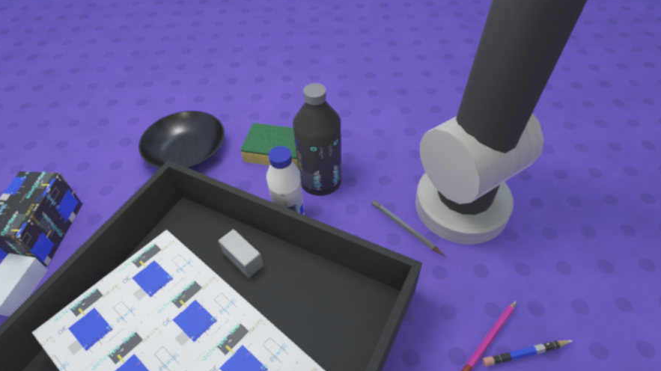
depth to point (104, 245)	59 centimeters
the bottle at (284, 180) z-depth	59 centimeters
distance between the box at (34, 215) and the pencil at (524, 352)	66 centimeters
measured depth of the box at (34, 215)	61 centimeters
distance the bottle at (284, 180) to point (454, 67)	52 centimeters
